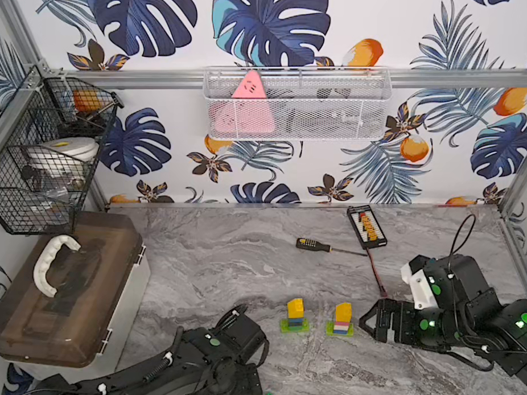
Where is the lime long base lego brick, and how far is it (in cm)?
(285, 325), 96.6 cm
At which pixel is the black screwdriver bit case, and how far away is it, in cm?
(370, 233), 114.8 cm
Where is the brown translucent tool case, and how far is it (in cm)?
(75, 270), 85.9 cm
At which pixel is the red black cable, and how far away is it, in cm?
(371, 258), 111.3 cm
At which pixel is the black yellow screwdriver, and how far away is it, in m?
(301, 242), 1.117 m
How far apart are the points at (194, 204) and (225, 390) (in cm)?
68.3
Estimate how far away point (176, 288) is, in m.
1.057
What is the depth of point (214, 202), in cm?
126.7
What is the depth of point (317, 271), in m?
1.090
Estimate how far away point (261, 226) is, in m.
1.186
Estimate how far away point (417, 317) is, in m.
0.645
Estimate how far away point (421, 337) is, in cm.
63.3
